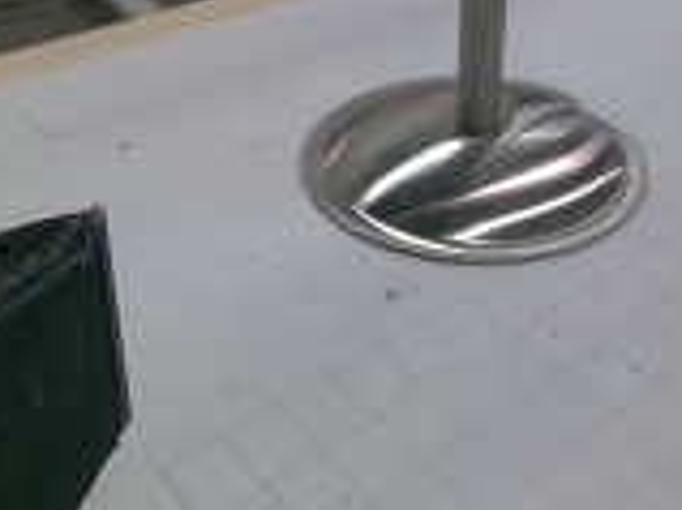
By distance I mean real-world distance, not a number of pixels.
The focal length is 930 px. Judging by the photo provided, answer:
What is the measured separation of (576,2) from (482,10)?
0.213 m

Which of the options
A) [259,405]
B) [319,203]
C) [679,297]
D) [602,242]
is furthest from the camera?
[319,203]

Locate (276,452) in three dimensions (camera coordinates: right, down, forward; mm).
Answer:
(-18, 57, 279)

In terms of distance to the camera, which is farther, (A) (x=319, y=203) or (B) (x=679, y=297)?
(A) (x=319, y=203)

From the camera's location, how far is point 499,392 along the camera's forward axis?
29.1 cm

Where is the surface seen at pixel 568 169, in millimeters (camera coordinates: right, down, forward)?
(95, -36, 380)

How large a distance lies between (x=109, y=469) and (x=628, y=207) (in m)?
0.214

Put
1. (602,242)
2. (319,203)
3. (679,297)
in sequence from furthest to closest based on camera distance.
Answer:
(319,203) → (602,242) → (679,297)

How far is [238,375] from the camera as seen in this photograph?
0.304m

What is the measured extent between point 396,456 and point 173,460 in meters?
0.064

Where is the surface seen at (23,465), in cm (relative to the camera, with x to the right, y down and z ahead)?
(-2.4, 1.6, 7.7)

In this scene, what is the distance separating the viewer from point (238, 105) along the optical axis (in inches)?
17.61

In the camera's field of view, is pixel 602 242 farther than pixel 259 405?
Yes

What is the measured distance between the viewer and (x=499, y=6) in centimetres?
35.1

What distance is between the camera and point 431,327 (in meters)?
0.317

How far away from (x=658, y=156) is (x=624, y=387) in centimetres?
14.7

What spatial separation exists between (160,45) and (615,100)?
23.9 cm

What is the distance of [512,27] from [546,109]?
0.367ft

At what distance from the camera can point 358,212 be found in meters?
0.366

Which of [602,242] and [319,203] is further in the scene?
[319,203]

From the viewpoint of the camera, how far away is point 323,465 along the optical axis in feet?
0.898

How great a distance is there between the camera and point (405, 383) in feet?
0.975

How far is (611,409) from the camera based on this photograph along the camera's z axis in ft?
0.928
